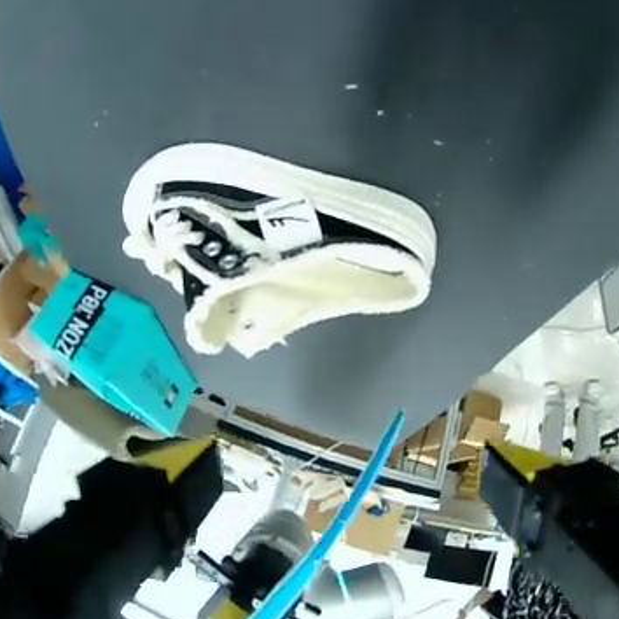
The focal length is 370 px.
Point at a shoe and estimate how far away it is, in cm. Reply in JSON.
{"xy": [280, 266], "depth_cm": 20.8}
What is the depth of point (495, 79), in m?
0.155
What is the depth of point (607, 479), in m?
0.065
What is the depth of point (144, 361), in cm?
55.1
